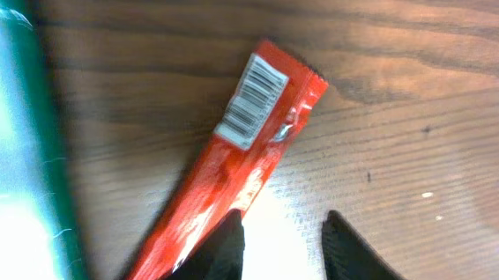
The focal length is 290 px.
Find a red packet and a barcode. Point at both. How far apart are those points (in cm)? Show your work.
Red packet: pixel (279, 91), depth ≈ 10.9 cm
Barcode: pixel (264, 82), depth ≈ 10.8 cm
Gap in the image plane ≈ 0.7 cm
Depth gap = 10.9 - 10.8 = 0.1 cm
Total distance = √(gap in the image plane² + depth gap²) = √(0.7² + 0.1²) = 0.7 cm
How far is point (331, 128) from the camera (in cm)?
13.0
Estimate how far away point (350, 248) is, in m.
0.07
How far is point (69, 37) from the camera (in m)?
0.10
